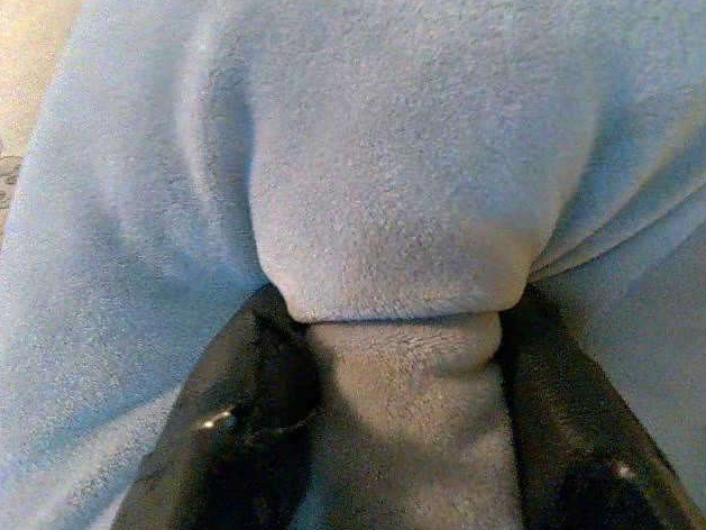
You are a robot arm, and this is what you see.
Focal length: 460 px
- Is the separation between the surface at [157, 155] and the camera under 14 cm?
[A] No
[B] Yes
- B
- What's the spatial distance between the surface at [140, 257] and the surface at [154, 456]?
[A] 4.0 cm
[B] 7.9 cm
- A
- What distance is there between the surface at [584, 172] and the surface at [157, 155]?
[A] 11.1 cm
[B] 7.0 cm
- B
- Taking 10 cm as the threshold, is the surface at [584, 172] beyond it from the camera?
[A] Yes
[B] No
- B
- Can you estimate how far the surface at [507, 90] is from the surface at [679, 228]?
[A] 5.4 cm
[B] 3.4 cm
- A
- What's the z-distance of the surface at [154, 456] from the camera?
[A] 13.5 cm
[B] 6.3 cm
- B
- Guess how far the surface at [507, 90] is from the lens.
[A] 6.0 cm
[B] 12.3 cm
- A
